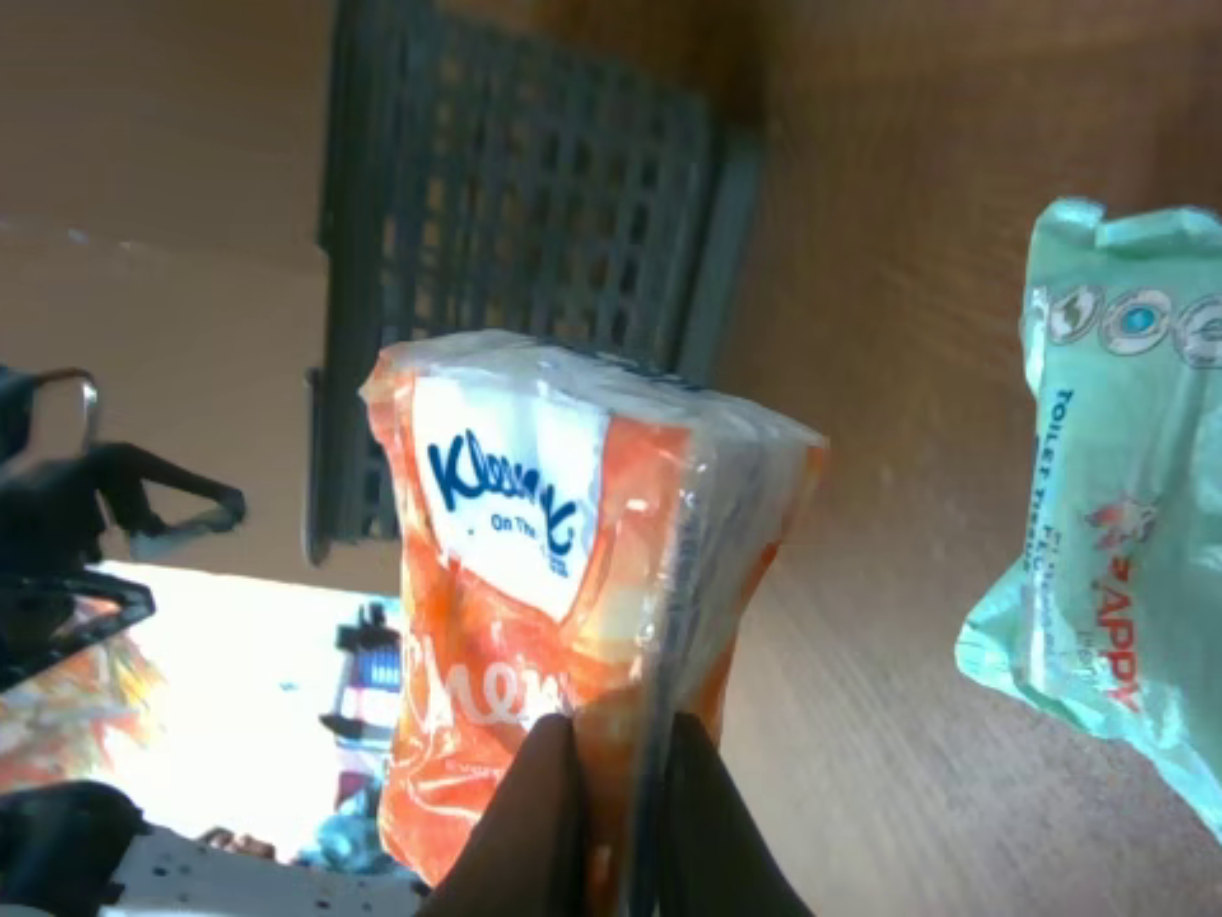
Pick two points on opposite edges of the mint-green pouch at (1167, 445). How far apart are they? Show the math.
Actual size ≈ 10.7 cm
Endpoints: (1102, 736), (1219, 219)
Size in pixels = sqrt((1219 - 1102)^2 + (736 - 219)^2) = 530 px
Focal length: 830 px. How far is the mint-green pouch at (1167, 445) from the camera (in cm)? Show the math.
Distance from the camera = focal length * actual size / size in pixels = 830 * 10.7 / 530 = 16.8 cm
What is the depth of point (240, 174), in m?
0.890
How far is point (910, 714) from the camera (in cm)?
29.6
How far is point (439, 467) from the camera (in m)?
0.104
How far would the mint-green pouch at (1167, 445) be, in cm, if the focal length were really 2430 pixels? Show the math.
Distance from the camera = focal length * actual size / size in pixels = 2430 * 10.7 / 530 = 49.1 cm
